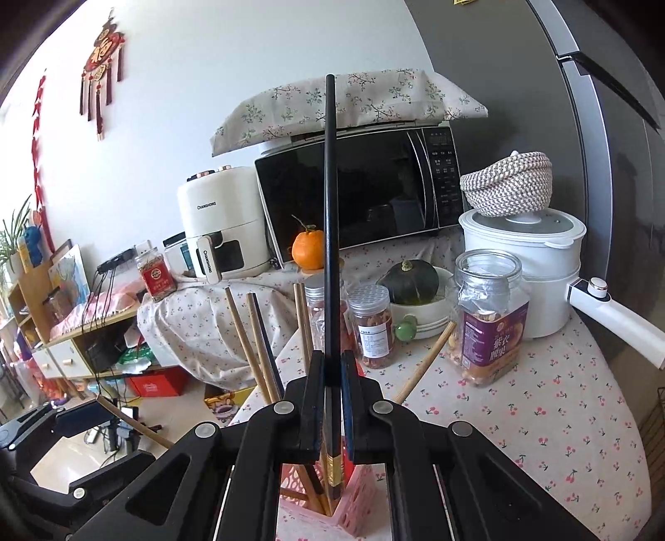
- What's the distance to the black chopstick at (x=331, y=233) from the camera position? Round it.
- 12 cm.
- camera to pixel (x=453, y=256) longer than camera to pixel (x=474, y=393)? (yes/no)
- Yes.
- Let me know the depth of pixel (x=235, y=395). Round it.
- 64 cm.
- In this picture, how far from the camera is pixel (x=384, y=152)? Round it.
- 47 cm.
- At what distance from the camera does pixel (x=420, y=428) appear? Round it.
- 7 cm.
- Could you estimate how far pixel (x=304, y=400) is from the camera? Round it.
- 8 cm.
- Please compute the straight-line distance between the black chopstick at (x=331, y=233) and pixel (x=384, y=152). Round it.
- 46 cm.
